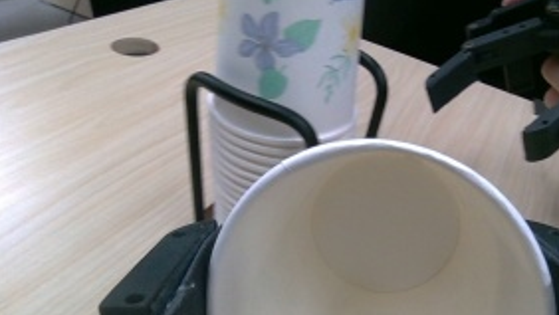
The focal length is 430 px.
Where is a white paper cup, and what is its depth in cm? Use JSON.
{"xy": [381, 302], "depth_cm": 13.0}
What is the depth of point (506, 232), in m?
0.086
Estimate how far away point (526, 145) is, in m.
0.225
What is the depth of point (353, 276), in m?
0.136
